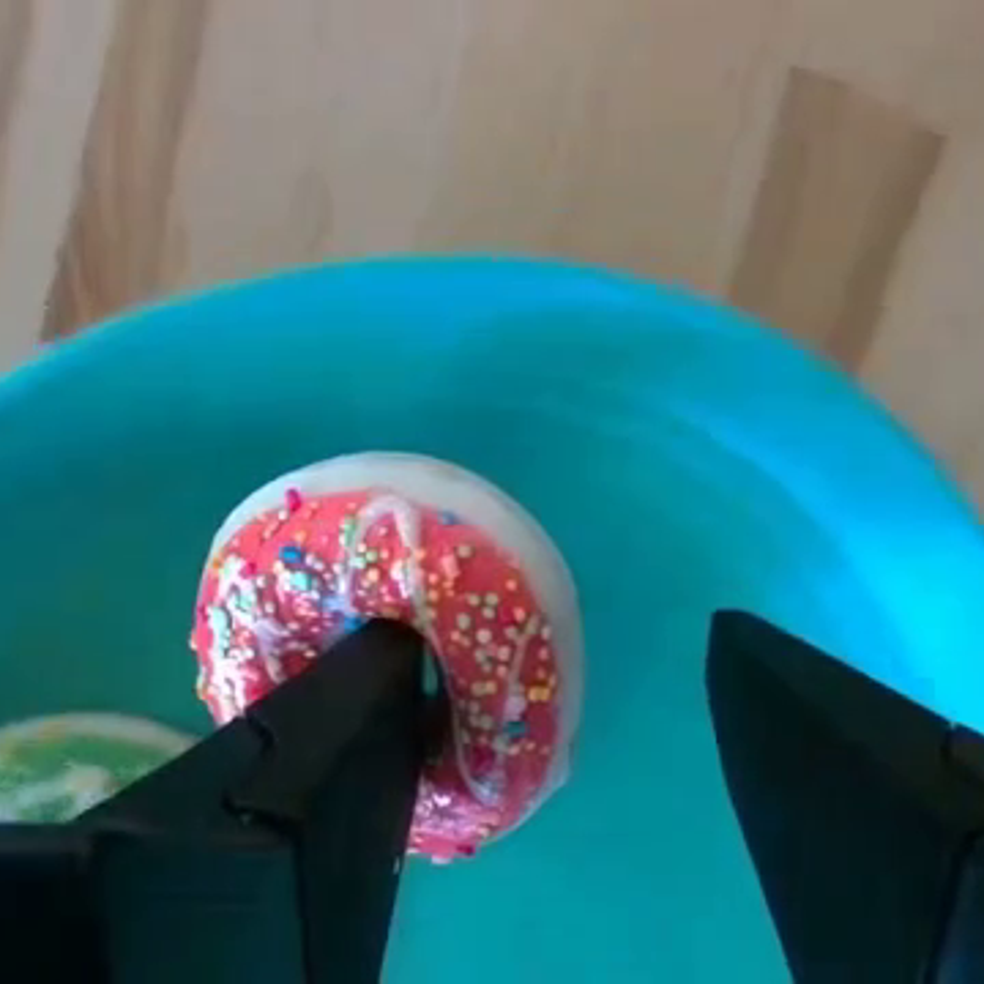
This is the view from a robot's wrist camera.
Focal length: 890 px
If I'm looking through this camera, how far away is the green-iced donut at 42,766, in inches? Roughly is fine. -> It's about 4 inches away.
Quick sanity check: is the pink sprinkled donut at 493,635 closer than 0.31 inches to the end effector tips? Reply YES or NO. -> NO
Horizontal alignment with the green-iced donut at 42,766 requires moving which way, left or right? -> Pretty sure it's left.
